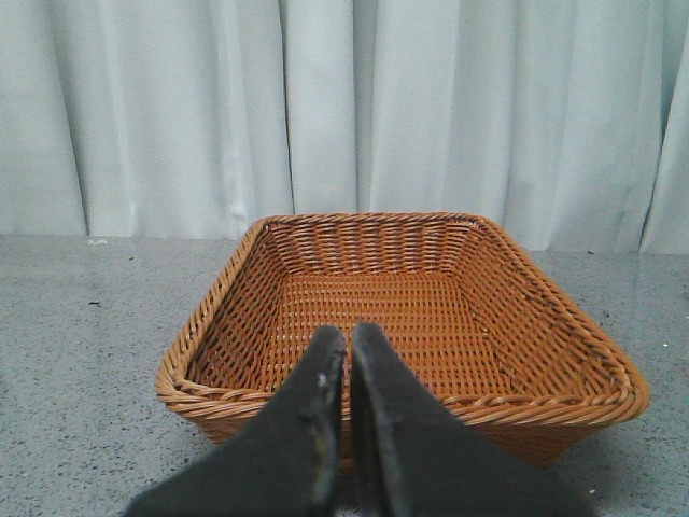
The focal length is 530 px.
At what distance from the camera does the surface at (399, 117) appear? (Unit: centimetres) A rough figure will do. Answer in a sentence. In this image, the depth of the surface at (399, 117) is roughly 63 centimetres.
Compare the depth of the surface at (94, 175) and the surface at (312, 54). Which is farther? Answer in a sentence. Between the surface at (94, 175) and the surface at (312, 54), the more distant from the lens is the surface at (94, 175).
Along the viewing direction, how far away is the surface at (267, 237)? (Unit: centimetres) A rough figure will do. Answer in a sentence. The image puts the surface at (267, 237) at a depth of 53 centimetres.
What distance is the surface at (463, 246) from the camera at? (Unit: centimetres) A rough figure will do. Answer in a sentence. The surface at (463, 246) is at a depth of 54 centimetres.
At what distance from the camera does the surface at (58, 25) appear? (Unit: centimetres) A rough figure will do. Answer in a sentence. The camera is separated from the surface at (58, 25) by 64 centimetres.
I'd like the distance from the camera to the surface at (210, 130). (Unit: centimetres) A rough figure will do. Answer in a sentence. Measured from the camera, the surface at (210, 130) is 66 centimetres away.
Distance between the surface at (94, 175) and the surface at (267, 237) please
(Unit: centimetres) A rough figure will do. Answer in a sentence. The surface at (94, 175) and the surface at (267, 237) sit about 32 centimetres from each other.
